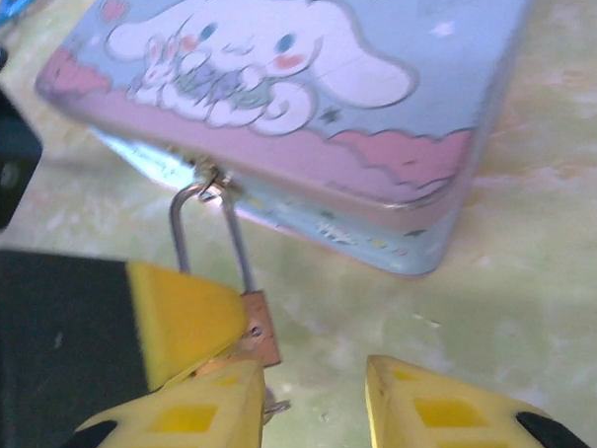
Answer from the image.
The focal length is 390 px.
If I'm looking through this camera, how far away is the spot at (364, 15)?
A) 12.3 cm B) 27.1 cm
A)
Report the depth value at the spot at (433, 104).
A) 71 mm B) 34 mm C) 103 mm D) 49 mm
C)
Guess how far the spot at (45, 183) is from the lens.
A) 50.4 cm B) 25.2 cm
B)
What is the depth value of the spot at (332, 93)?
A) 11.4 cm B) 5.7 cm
A)
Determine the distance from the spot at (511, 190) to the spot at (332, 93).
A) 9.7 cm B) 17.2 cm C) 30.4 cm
A)
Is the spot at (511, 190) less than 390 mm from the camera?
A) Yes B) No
A)
